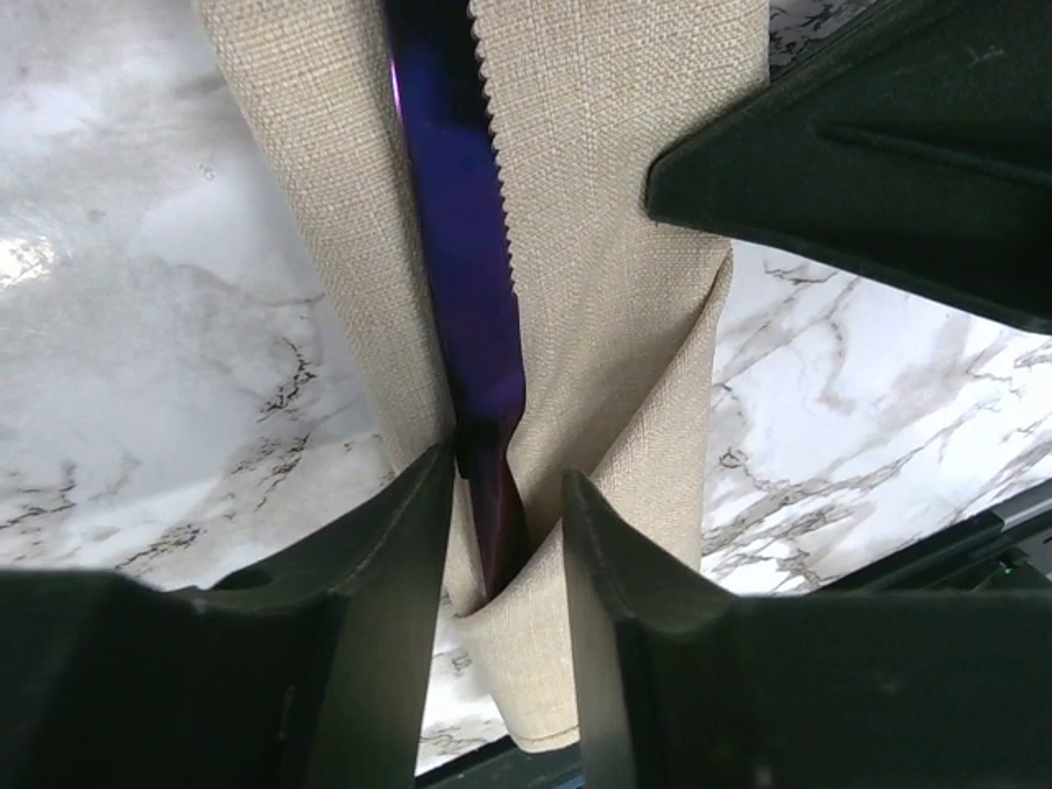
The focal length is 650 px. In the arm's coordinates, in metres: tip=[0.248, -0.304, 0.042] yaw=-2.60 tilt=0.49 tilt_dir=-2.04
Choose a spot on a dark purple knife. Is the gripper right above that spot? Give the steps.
Dark purple knife: at (436, 78)
Going straight down, the gripper lands at: (490, 464)
Offset right in the picture: about -0.006 m
Offset up in the picture: about 0.085 m
Picture right, in the arm's axes = (cos(yaw), sin(yaw)) = (cos(-2.60), sin(-2.60)) = (-0.857, -0.516)
Picture up, in the arm's axes = (-sin(yaw), cos(yaw)) = (0.516, -0.857)
Move = offset right * picture right + offset up * picture up = -0.006 * (-0.857, -0.516) + 0.085 * (0.516, -0.857) = (0.049, -0.070) m
Goal = tip + move = (0.248, -0.304) + (0.049, -0.070) = (0.297, -0.374) m
Length of the move = sqrt(0.049^2 + (-0.070)^2) = 0.085 m
Lined up (within 0.02 m)? 0.085 >= 0.02, so no
